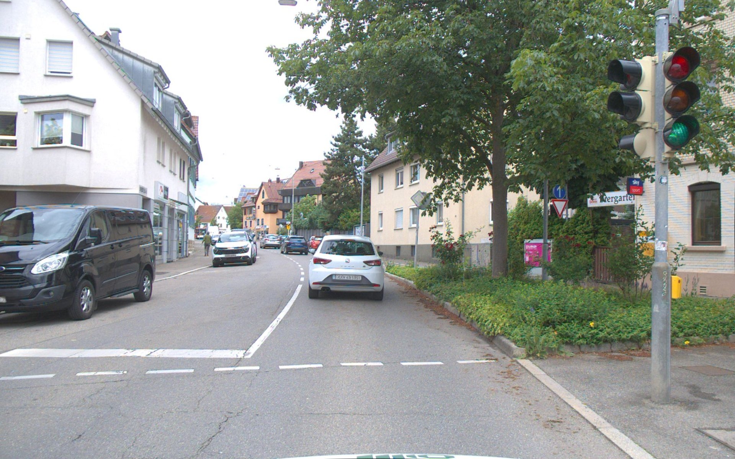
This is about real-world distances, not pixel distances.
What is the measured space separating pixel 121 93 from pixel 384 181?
2617 centimetres

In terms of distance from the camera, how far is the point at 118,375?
633 cm

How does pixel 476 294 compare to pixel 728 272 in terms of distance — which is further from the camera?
pixel 728 272

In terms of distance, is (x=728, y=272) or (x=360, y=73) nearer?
(x=360, y=73)

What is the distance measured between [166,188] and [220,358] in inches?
943

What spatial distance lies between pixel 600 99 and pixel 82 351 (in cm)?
748

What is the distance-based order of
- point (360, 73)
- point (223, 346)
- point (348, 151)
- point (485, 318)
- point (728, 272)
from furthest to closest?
1. point (348, 151)
2. point (728, 272)
3. point (360, 73)
4. point (485, 318)
5. point (223, 346)

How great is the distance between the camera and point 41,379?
622 cm

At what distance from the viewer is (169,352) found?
7569mm

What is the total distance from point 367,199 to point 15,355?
50867 millimetres

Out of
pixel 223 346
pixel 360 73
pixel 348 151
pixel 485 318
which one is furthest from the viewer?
pixel 348 151

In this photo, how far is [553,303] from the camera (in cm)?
789

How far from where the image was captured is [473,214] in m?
35.4

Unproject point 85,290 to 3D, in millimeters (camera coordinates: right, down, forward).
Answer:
(-4923, 1050, 10565)

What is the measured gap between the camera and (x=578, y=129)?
10249mm

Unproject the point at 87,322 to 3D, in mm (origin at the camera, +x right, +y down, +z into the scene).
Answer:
(-4750, 1527, 10258)

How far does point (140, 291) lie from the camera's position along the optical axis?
1313cm

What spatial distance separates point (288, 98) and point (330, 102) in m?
2.44

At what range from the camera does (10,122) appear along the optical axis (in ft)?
83.0

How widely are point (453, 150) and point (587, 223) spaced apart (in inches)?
439

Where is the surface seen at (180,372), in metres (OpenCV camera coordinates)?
(-2.03, 1.47, 6.50)

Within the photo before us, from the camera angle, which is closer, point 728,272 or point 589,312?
point 589,312

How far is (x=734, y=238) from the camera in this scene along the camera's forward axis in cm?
1843
